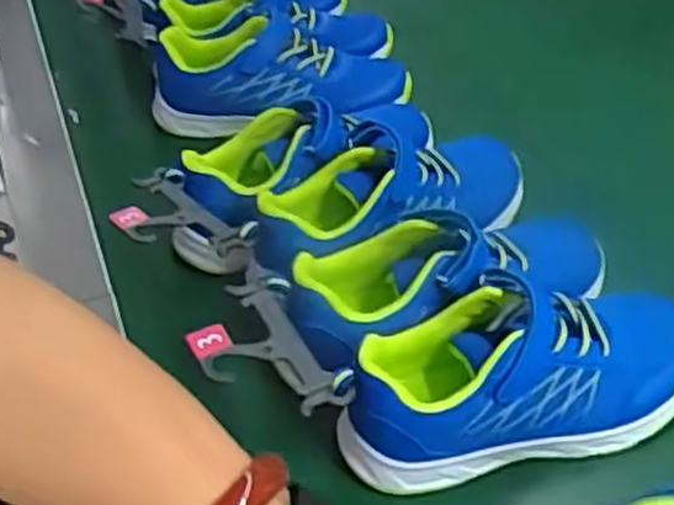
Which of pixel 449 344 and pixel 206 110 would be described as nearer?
pixel 449 344

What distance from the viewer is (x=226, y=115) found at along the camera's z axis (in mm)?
795

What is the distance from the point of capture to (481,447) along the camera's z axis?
1.677ft

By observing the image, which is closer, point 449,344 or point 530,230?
point 449,344

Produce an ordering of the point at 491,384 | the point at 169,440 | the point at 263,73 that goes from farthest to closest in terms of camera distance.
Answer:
the point at 263,73 → the point at 491,384 → the point at 169,440

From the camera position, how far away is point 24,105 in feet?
2.93

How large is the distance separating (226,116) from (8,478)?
521 millimetres

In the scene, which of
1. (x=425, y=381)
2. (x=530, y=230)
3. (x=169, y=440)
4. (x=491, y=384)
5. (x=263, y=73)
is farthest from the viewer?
(x=263, y=73)

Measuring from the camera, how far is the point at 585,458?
1.762 ft

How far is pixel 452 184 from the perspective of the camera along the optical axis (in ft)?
2.19

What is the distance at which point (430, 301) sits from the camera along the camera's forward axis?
546mm

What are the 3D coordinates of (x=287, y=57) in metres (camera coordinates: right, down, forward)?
(-0.045, -0.180, 0.786)

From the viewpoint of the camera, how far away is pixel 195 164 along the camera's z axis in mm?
649

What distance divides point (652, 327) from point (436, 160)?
207 millimetres

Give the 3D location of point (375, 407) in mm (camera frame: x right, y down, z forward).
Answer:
(22, 87, 493)

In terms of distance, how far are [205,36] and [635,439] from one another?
1.757 feet

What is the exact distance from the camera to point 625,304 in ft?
1.86

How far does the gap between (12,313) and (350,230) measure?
13.14 inches

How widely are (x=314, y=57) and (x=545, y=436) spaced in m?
0.42

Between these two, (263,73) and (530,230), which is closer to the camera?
(530,230)

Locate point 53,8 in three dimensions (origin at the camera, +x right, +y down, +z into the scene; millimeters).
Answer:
(-347, -300, 1051)

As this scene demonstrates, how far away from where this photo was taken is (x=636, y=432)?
0.54 m

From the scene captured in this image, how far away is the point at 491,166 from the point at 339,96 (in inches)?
6.26
